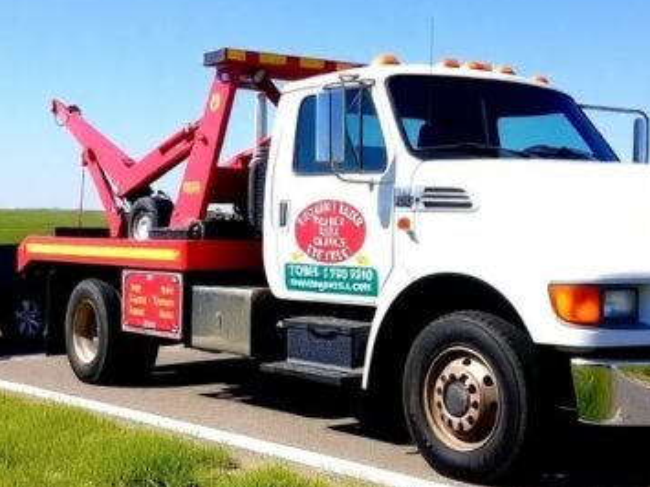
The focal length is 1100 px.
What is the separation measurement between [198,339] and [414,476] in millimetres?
2858

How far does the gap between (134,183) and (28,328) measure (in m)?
4.15

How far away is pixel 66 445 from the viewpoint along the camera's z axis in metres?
6.40

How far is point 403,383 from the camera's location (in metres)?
6.38

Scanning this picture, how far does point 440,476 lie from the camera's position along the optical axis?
6.16 m

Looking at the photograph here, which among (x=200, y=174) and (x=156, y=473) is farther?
(x=200, y=174)

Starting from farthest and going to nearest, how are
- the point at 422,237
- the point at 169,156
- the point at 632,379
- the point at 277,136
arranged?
the point at 169,156 > the point at 277,136 > the point at 422,237 > the point at 632,379

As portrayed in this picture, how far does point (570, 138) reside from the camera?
754 centimetres

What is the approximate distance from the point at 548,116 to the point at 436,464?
2.70 meters

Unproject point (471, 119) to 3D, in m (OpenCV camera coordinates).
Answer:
(0.95, -0.81, 7.32)

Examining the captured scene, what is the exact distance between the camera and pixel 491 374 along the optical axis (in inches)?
231

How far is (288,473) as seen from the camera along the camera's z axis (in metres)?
5.68

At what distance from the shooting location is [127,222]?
10.5 meters

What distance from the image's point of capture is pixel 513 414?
224 inches

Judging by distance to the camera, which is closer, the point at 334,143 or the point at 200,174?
the point at 334,143

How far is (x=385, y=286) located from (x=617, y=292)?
1612mm

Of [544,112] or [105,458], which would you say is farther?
[544,112]

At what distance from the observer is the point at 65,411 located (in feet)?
25.1

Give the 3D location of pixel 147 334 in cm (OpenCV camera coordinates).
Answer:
(-150, 76, 921)

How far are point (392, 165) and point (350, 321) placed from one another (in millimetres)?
1052

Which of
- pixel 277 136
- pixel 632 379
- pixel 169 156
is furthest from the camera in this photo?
pixel 169 156

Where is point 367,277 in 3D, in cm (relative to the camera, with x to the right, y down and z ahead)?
(26, 21, 693)

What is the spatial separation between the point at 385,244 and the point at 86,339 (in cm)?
446
